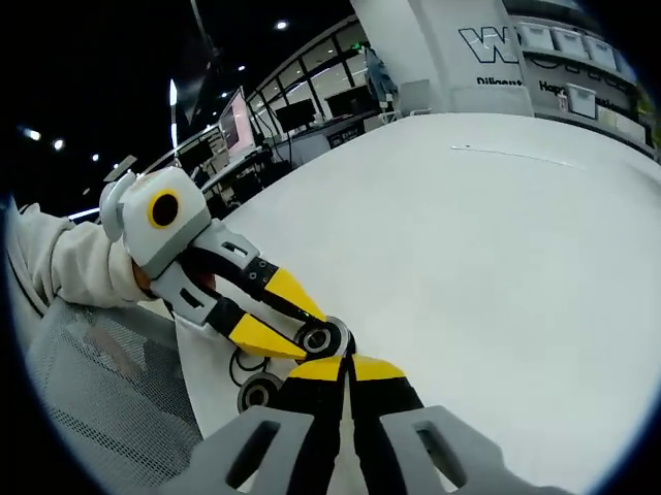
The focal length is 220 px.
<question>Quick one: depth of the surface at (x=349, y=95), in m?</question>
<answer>2.444 m</answer>
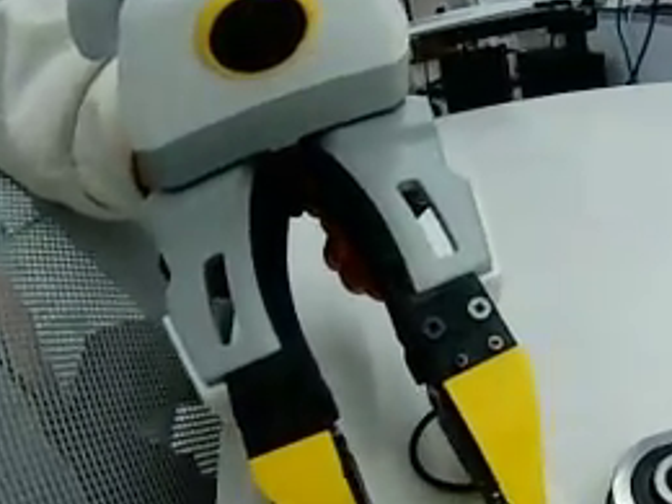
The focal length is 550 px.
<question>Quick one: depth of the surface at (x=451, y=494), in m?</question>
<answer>0.152 m</answer>
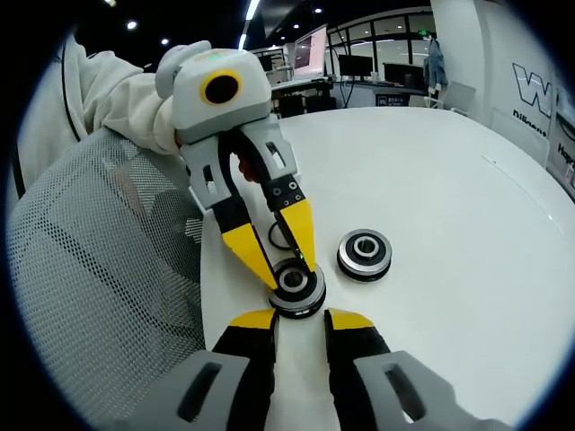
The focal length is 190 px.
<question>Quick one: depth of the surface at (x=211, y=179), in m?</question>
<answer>0.129 m</answer>
